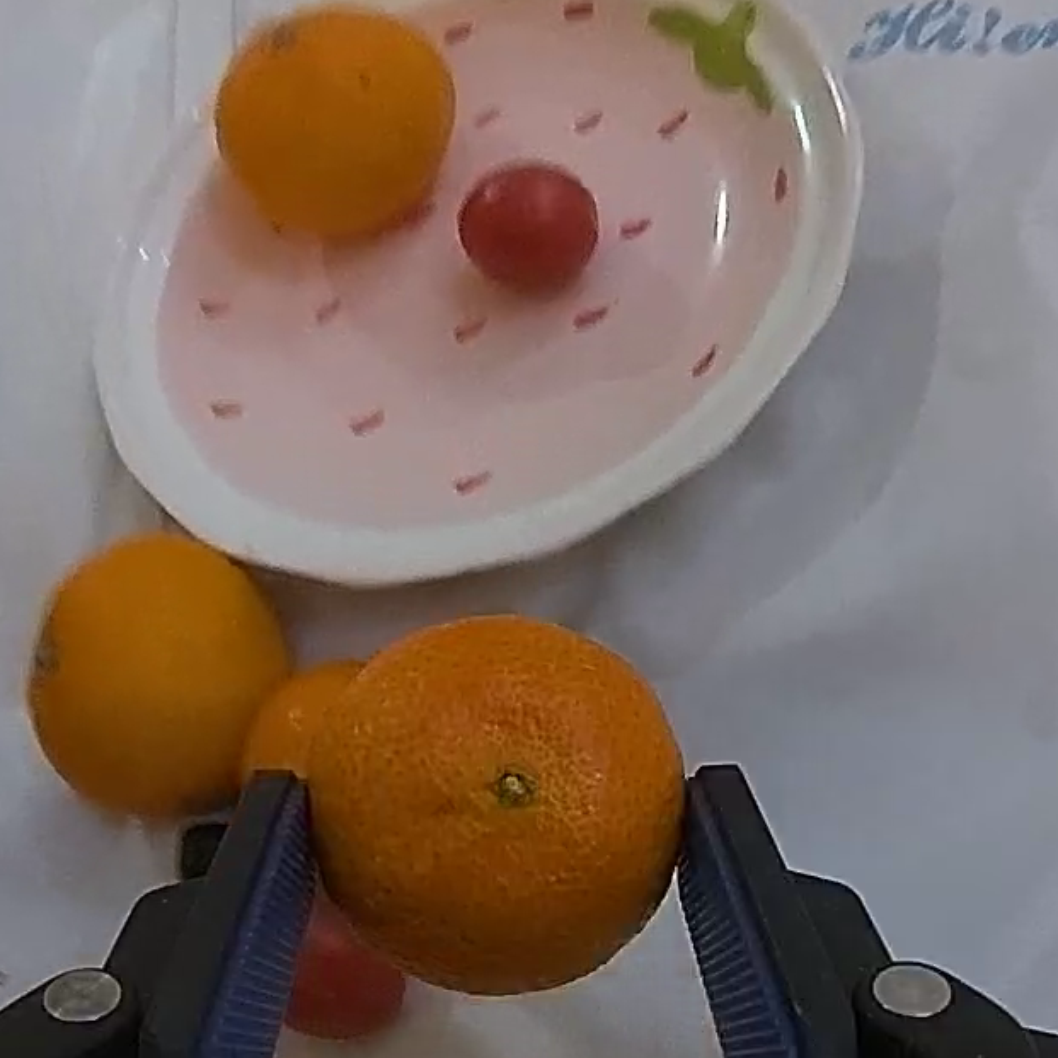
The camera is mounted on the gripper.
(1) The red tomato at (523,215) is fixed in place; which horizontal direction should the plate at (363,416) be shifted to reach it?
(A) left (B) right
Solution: (B)
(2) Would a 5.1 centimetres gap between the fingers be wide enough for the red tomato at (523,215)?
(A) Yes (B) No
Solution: (A)
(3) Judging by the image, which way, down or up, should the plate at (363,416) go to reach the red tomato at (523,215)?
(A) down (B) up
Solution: (B)
